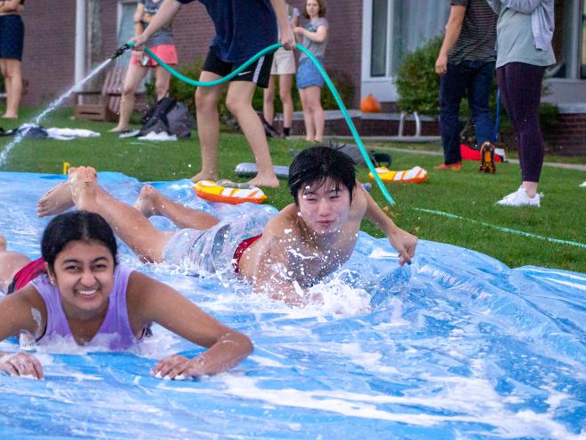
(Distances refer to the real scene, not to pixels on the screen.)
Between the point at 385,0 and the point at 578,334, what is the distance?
619 inches

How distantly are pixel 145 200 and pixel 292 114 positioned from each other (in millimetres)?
8904

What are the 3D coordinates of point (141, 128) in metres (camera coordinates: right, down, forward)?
(-1.80, -1.08, 13.99)

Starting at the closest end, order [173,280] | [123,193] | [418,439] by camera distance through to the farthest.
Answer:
[418,439], [173,280], [123,193]

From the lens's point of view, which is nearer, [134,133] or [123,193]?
[123,193]

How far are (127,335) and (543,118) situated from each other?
1267 centimetres

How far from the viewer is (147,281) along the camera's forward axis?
4.18 meters

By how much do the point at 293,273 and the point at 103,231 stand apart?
1543 mm

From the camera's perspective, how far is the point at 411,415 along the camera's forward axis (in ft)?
11.5

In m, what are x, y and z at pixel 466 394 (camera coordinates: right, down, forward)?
(0.55, 0.56, 3.78)

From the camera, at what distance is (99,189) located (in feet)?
21.3

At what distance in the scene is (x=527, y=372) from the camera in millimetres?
4088

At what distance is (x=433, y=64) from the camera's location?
17.2m

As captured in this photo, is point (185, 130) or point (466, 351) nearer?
point (466, 351)

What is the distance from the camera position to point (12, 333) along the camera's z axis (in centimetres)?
413

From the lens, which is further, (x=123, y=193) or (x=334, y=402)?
(x=123, y=193)

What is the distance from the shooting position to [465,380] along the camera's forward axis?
3.95m

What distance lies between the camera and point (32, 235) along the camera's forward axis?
23.1 ft

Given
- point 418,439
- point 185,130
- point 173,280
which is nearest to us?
point 418,439

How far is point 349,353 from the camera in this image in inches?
171

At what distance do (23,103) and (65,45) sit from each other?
227cm

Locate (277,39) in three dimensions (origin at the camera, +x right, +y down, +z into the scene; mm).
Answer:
(-110, -1307, 8554)

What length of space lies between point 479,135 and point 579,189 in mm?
1397
